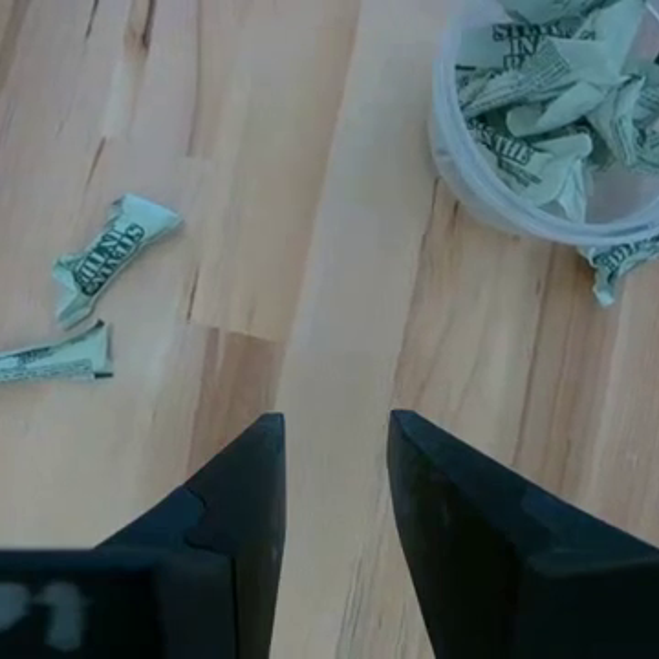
Prompt: Sideways, where's the cup at [594, 112] compared to the fingertips?
1: 9 centimeters to the right
2: 9 centimeters to the left
Response: 1

Prompt: What forward distance along the gripper's pointing direction separates the fingertips from the cup at [594, 112]?
1: 23 centimeters
2: 11 centimeters
Response: 2

